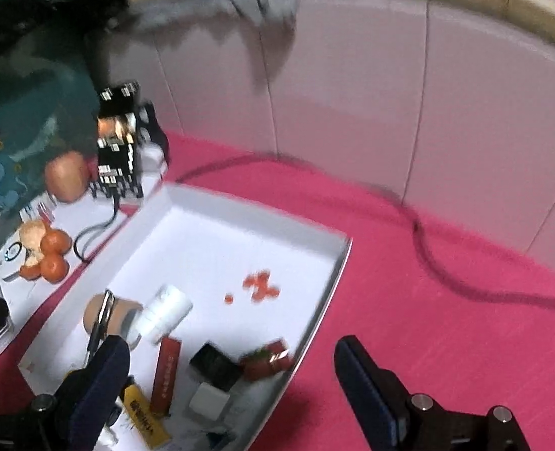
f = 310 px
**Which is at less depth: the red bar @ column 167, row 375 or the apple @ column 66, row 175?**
red bar

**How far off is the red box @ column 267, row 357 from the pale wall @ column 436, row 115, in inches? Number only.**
11.9

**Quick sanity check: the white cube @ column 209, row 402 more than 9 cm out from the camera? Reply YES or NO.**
YES.

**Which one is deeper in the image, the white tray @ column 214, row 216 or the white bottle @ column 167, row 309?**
white tray

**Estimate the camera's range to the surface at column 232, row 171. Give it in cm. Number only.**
46.1

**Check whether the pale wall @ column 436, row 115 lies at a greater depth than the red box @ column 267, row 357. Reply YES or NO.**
YES.

